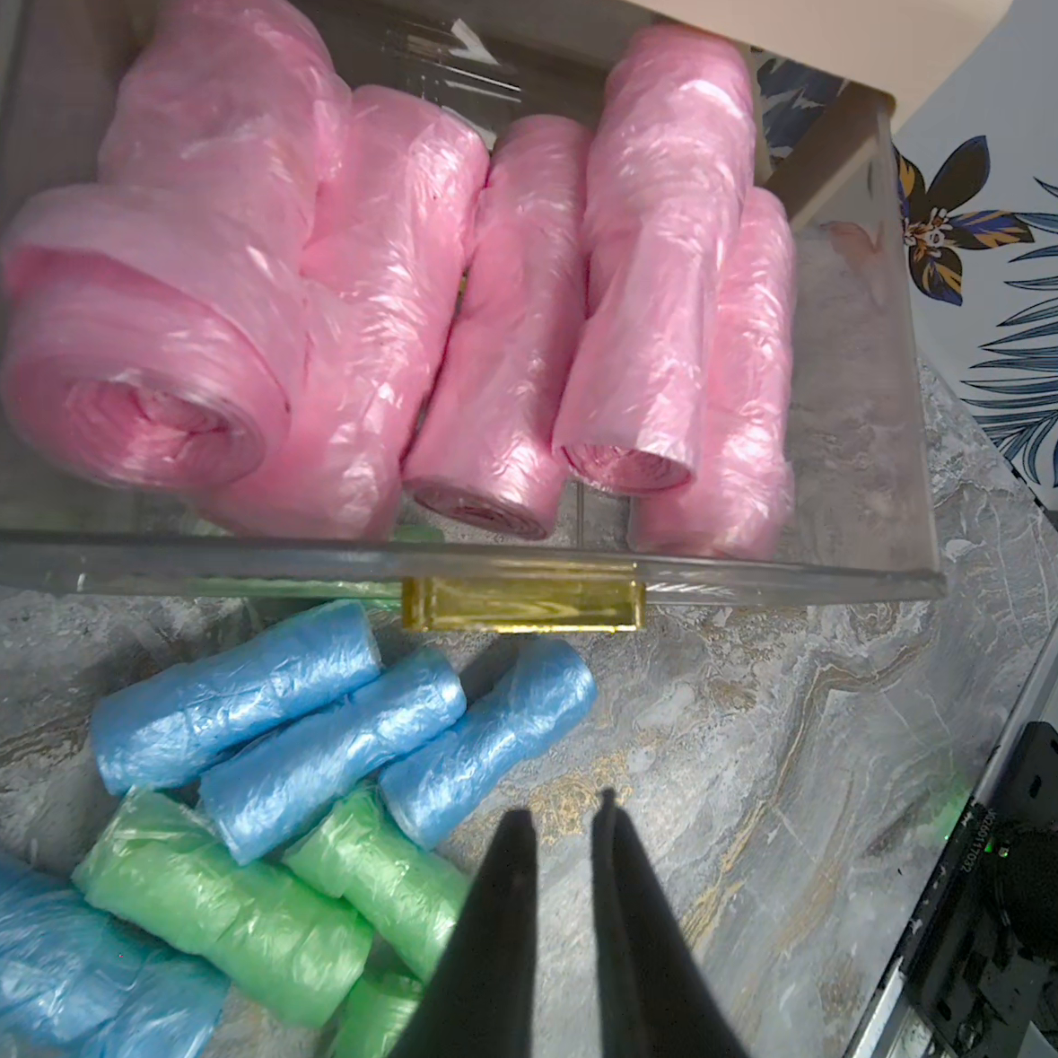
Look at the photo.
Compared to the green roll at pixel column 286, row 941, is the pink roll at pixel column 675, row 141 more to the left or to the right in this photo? right
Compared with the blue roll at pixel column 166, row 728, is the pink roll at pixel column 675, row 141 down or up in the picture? up
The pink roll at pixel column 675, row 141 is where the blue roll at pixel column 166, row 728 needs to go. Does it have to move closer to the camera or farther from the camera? closer
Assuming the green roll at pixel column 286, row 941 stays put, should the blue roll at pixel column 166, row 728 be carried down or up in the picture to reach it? down
